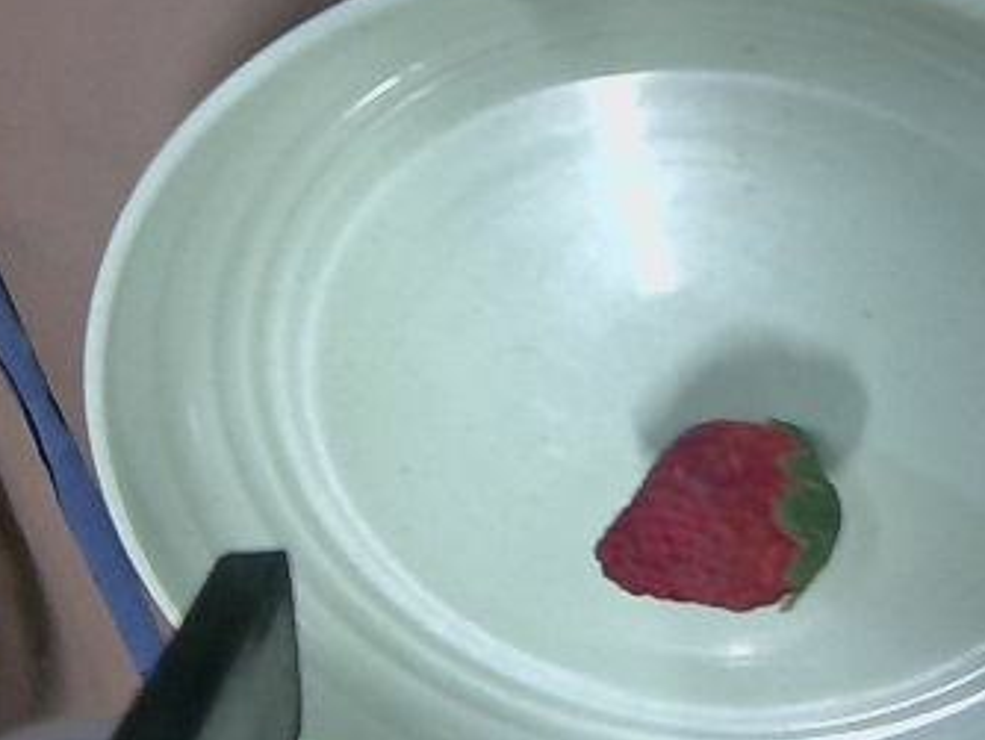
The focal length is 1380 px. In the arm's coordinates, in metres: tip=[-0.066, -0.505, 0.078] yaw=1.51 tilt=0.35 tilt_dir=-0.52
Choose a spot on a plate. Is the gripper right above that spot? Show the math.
Plate: at (561, 201)
Where the gripper would land: (752, 288)
Offset right in the image: about -0.029 m
Offset up in the image: about 0.014 m
Image right, in the arm's axes = (cos(yaw), sin(yaw)) = (cos(1.51), sin(1.51)) = (0.061, 0.998)
Image up, in the arm's axes = (-sin(yaw), cos(yaw)) = (-0.998, 0.061)
Move = offset right * image right + offset up * image up = -0.029 * (0.061, 0.998) + 0.014 * (-0.998, 0.061) = (-0.016, -0.028) m
Goal = tip + move = (-0.066, -0.505) + (-0.016, -0.028) = (-0.082, -0.533) m
Distance to move = sqrt((-0.016)^2 + (-0.028)^2) = 0.032 m
Lined up (within 0.02 m)? 0.032 >= 0.02, so no
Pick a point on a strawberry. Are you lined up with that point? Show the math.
Strawberry: at (732, 520)
Where the gripper would land: (752, 288)
Offset right in the image: about 0.000 m
Offset up in the image: about -0.030 m
Image right, in the arm's axes = (cos(yaw), sin(yaw)) = (cos(1.51), sin(1.51)) = (0.061, 0.998)
Image up, in the arm's axes = (-sin(yaw), cos(yaw)) = (-0.998, 0.061)
Move = offset right * image right + offset up * image up = 0.000 * (0.061, 0.998) + (-0.030) * (-0.998, 0.061) = (0.030, -0.002) m
Goal = tip + move = (-0.066, -0.505) + (0.030, -0.002) = (-0.036, -0.507) m
Distance to move = sqrt(0.030^2 + (-0.002)^2) = 0.030 m
Lined up (within 0.02 m)? 0.030 >= 0.02, so no
